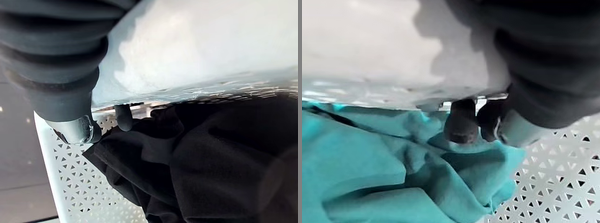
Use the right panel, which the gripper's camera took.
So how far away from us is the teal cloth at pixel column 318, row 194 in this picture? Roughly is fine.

11 centimetres.

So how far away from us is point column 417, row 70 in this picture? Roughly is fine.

6 centimetres.

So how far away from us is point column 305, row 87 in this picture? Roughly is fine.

8 centimetres.

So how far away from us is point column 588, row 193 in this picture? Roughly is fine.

18 centimetres.

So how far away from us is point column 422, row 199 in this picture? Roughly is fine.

14 centimetres.

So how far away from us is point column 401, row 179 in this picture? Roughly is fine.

14 centimetres.

